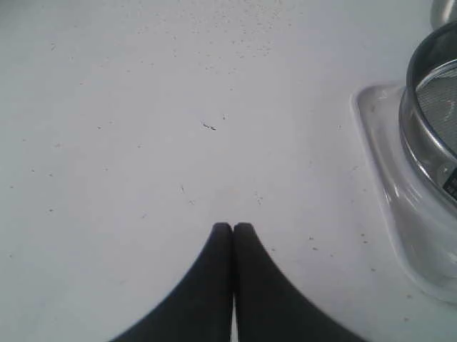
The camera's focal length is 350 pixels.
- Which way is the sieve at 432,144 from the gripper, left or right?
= right
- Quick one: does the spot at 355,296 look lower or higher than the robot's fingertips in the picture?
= lower
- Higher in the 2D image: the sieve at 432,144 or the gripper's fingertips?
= the sieve at 432,144
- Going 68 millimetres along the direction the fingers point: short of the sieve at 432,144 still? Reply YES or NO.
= YES
